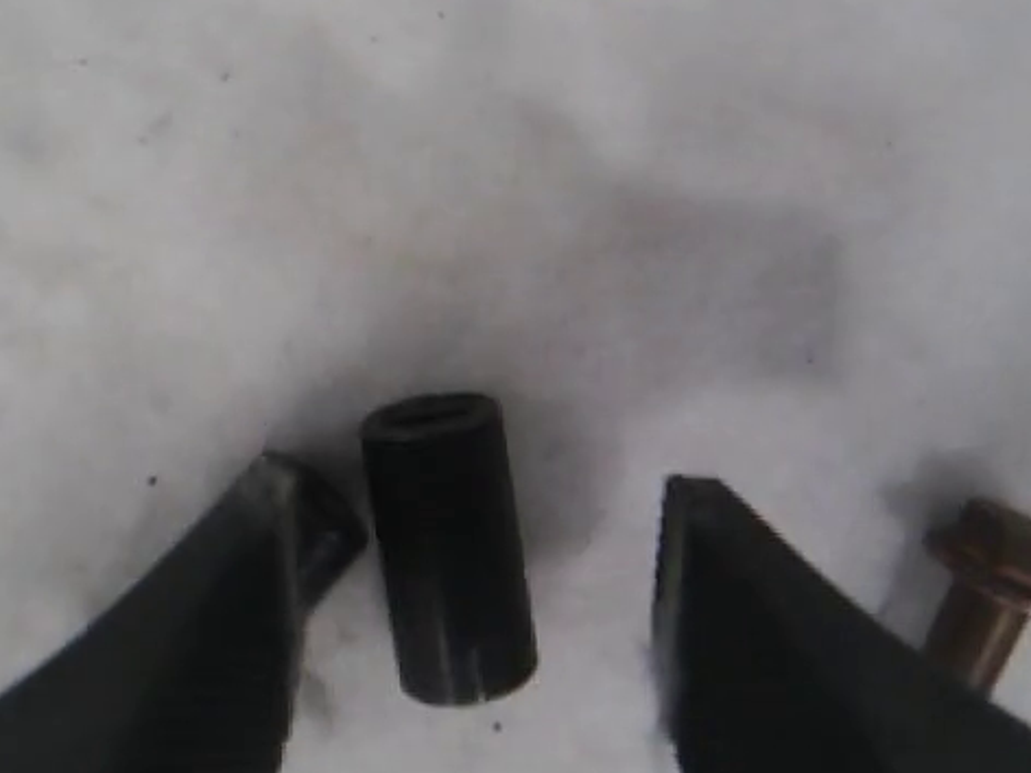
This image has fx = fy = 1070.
**Question:** To centre the loose copper-brown hex-headed bolt seen at [997, 590] in view, should the wrist camera pan right or left?
(A) right
(B) left
**Answer:** A

**Question:** Which way must the camera pan, left or right, for the loose copper-brown hex-headed bolt seen at [997, 590] to leave the frame without ever passing the middle?
(A) right
(B) left
**Answer:** B

